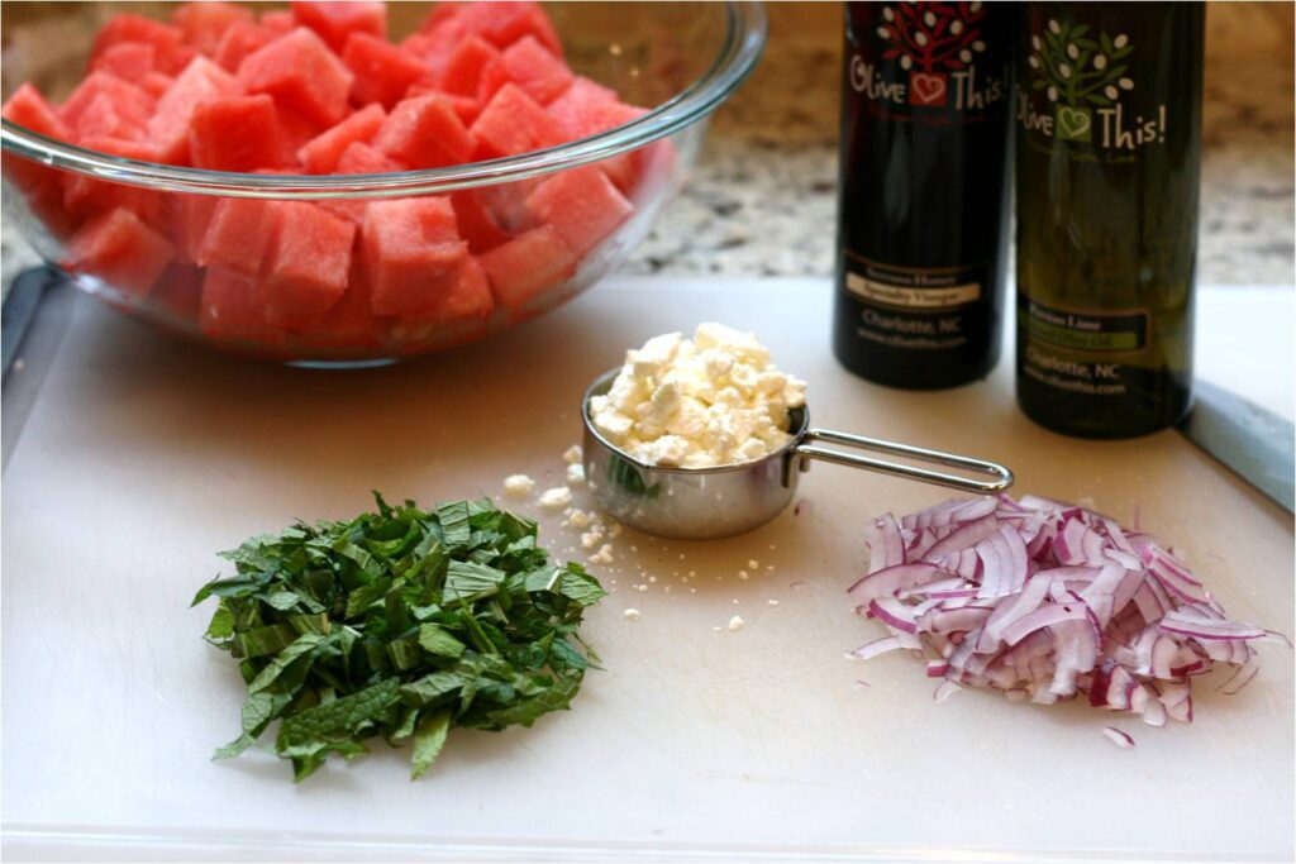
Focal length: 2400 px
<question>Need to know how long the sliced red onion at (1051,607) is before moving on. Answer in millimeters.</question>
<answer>118 mm</answer>
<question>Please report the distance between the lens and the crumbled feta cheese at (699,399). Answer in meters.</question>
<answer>0.705 m</answer>
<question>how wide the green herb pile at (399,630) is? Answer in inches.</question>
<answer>4.2 in</answer>
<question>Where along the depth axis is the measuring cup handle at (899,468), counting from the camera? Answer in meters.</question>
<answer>0.705 m</answer>
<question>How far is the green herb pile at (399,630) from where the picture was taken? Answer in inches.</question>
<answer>25.5 in</answer>
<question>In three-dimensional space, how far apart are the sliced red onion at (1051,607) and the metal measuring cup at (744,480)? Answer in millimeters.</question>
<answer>100 mm</answer>
